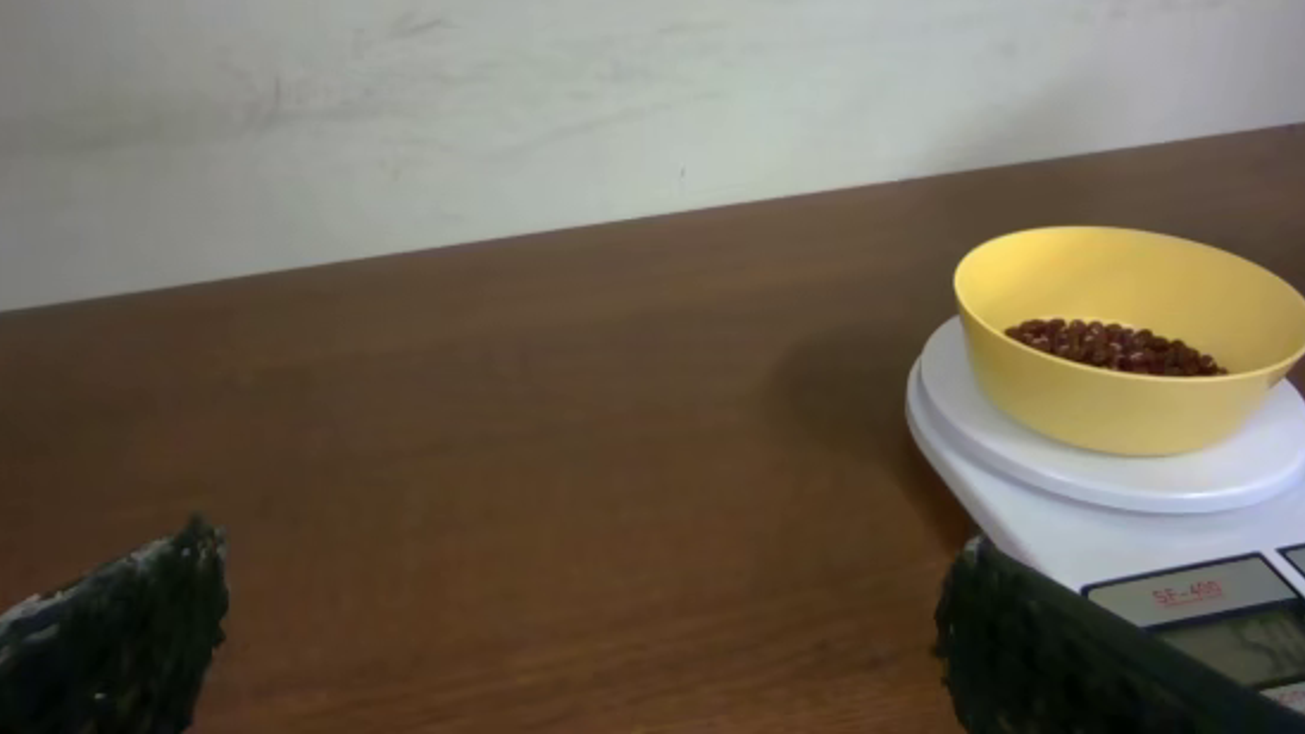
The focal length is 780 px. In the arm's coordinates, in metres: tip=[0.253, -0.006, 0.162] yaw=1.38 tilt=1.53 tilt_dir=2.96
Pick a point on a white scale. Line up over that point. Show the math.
White scale: pixel (1199, 539)
Going straight down, the gripper lands: below the image
Error right in the image ~ 0.199 m
Error up in the image ~ 0.132 m
Image right, in the arm's axes = (cos(yaw), sin(yaw)) = (cos(1.38), sin(1.38)) = (0.190, 0.982)
Image up, in the arm's axes = (-sin(yaw), cos(yaw)) = (-0.982, 0.190)
Move = error right * image right + error up * image up = 0.199 * (0.190, 0.982) + 0.132 * (-0.982, 0.190) = (-0.092, 0.220) m
Target = tip + move = (0.253, -0.006) + (-0.092, 0.220) = (0.161, 0.214) m
Distance to move = sqrt((-0.092)**2 + 0.220**2) = 0.238 m
Lined up already (within 0.02 m)? 0.238 >= 0.02, so no
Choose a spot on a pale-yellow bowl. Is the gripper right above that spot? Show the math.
Pale-yellow bowl: pixel (1141, 280)
Going straight down, the gripper lands: below the image
Error right in the image ~ 0.234 m
Error up in the image ~ 0.242 m
Image right, in the arm's axes = (cos(yaw), sin(yaw)) = (cos(1.38), sin(1.38)) = (0.190, 0.982)
Image up, in the arm's axes = (-sin(yaw), cos(yaw)) = (-0.982, 0.190)
Move = error right * image right + error up * image up = 0.234 * (0.190, 0.982) + 0.242 * (-0.982, 0.190) = (-0.193, 0.276) m
Target = tip + move = (0.253, -0.006) + (-0.193, 0.276) = (0.060, 0.270) m
Distance to move = sqrt((-0.193)**2 + 0.276**2) = 0.337 m
Lined up (within 0.02 m)? 0.337 >= 0.02, so no
